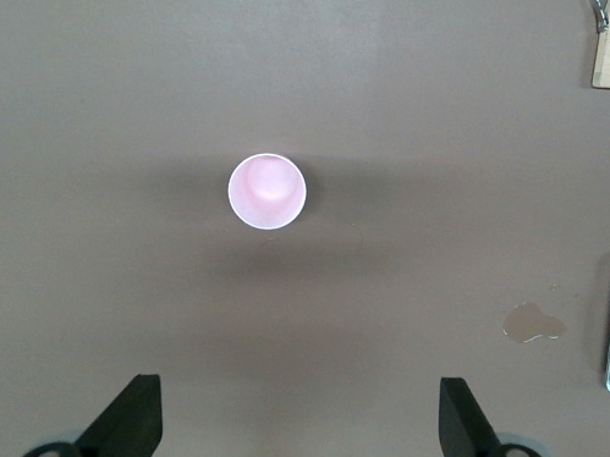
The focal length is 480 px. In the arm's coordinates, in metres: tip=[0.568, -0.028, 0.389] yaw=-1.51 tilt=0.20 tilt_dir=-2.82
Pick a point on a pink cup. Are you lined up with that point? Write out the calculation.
Pink cup: at (268, 188)
Where the gripper would land: (304, 167)
Offset right in the picture ≈ -0.042 m
Offset up in the picture ≈ -0.022 m
Picture right, in the arm's axes = (cos(yaw), sin(yaw)) = (cos(-1.51), sin(-1.51)) = (0.061, -0.998)
Picture up, in the arm's axes = (-sin(yaw), cos(yaw)) = (0.998, 0.061)
Move = offset right × picture right + offset up × picture up = -0.042 × (0.061, -0.998) + (-0.022) × (0.998, 0.061) = (-0.025, 0.041) m
Target = tip + move = (0.568, -0.028) + (-0.025, 0.041) = (0.543, 0.013) m
Distance to move = √((-0.025)² + 0.041²) = 0.048 m
Lined up (within 0.02 m)? 0.048 ≥ 0.02, so no
